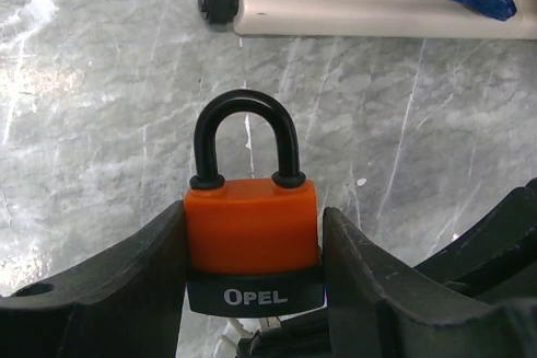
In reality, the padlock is 40 mm wide.
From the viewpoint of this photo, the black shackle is 127 mm away.
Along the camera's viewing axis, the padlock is 130 mm out.
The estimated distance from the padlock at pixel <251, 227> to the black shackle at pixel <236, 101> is 38 mm.
